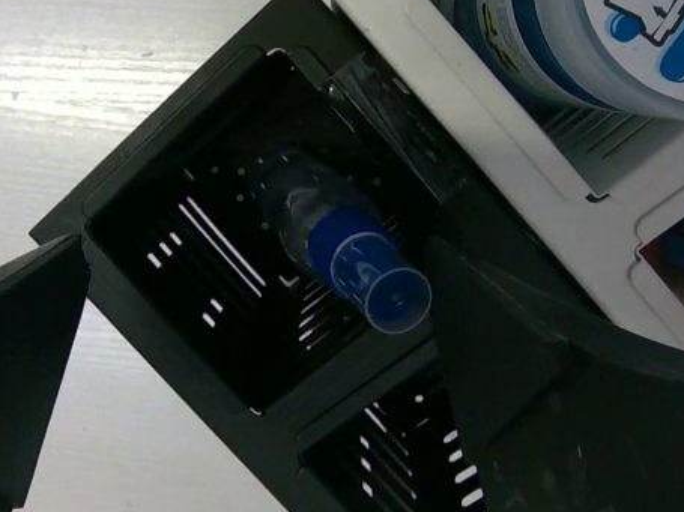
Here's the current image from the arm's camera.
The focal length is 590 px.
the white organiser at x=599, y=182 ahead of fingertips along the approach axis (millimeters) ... 15
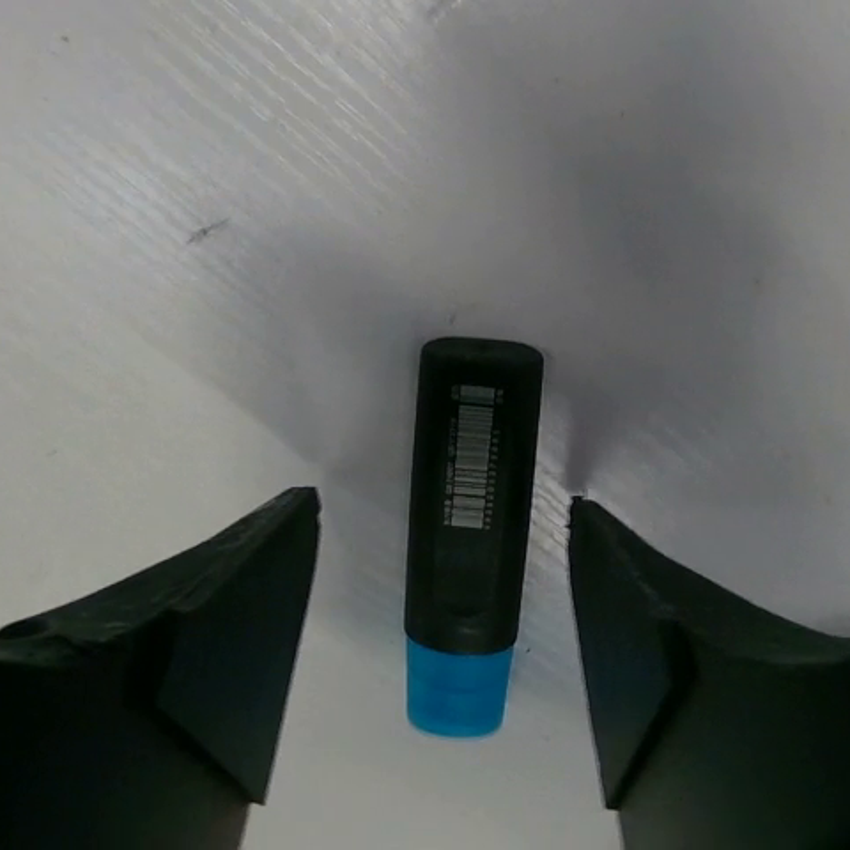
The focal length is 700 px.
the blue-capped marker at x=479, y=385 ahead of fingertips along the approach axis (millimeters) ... 8
